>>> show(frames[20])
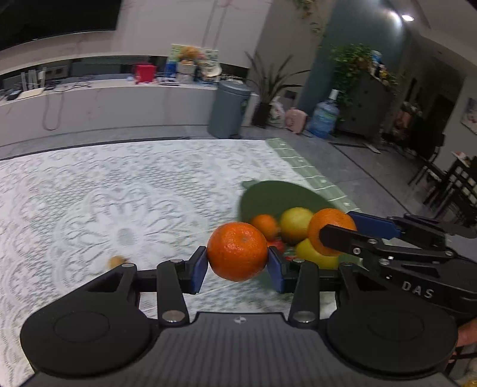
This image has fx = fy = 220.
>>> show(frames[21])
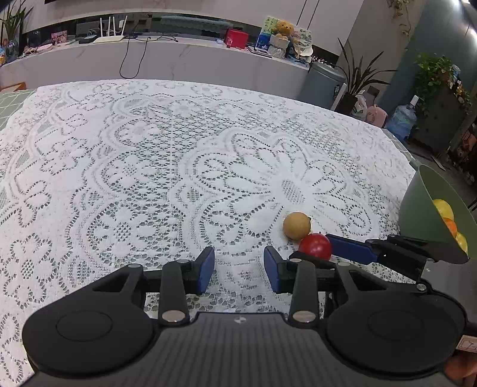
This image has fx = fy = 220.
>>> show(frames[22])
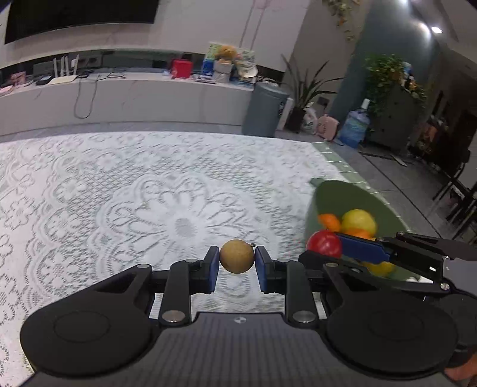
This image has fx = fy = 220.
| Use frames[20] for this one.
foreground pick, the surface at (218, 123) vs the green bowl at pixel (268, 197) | green bowl at pixel (268, 197) |
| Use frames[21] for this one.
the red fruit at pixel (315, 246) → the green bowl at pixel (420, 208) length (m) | 0.158 |
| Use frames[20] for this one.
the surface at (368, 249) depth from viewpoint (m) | 0.134 |
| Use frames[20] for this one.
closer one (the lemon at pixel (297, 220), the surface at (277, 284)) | surface at (277, 284) |
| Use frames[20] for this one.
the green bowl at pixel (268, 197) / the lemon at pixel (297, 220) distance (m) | 0.060 |
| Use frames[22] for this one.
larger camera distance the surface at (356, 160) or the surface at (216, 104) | surface at (356, 160) |
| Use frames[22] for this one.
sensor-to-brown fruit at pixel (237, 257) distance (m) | 0.145 |
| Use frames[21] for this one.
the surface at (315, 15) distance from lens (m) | 1.224 |
